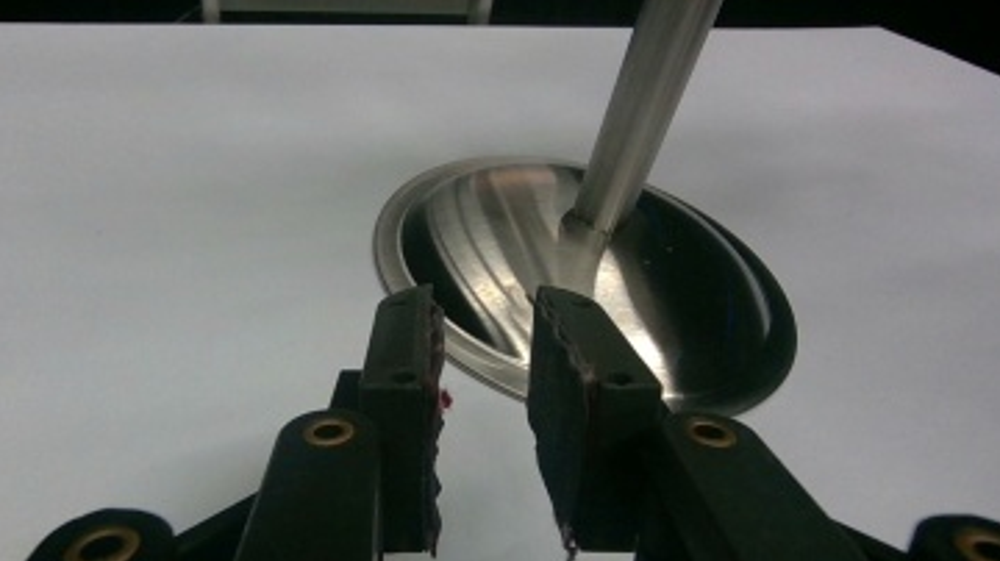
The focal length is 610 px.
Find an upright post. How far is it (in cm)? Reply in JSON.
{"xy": [648, 112], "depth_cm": 16.9}
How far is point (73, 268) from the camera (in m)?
0.18
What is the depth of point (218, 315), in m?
0.17
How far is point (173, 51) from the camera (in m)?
0.31
